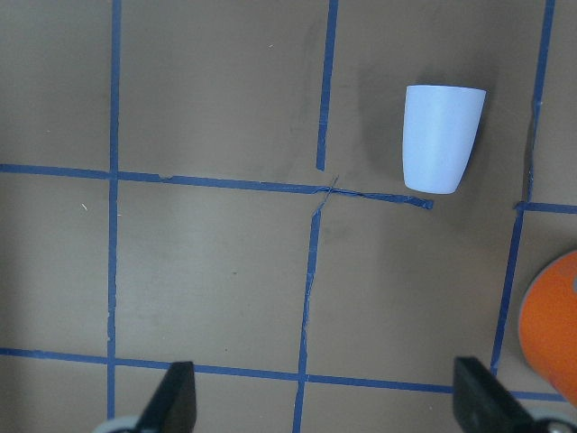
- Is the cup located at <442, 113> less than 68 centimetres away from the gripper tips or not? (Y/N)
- Y
